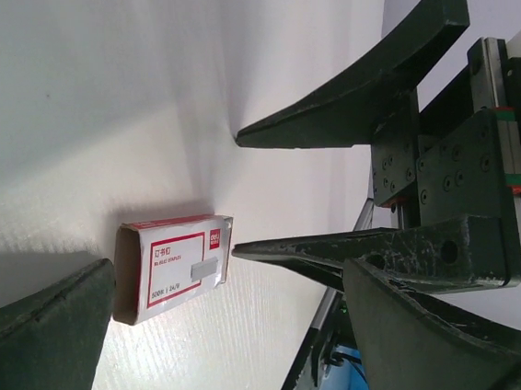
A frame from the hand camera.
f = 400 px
- Can you confirm the jaws are lined up with the box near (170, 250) to within 10 mm?
- No.
- remaining fingertip advance to the box? No need to be exact.
- 17 mm.
